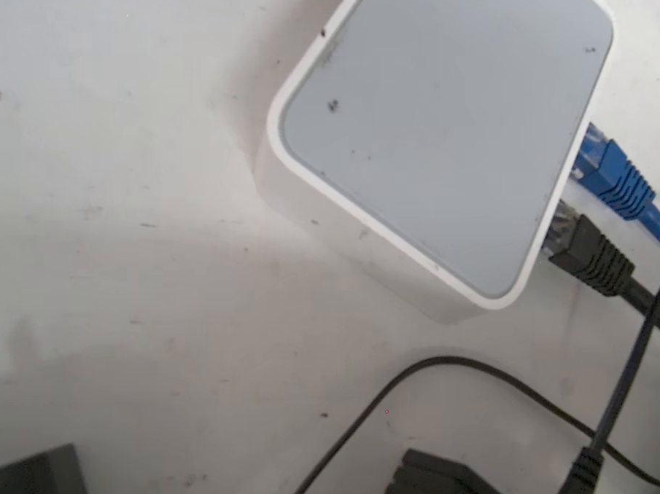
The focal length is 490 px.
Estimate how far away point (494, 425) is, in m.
0.134
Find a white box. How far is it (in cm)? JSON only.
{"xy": [445, 96], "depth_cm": 12.0}
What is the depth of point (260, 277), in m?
0.117
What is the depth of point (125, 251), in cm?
10.7
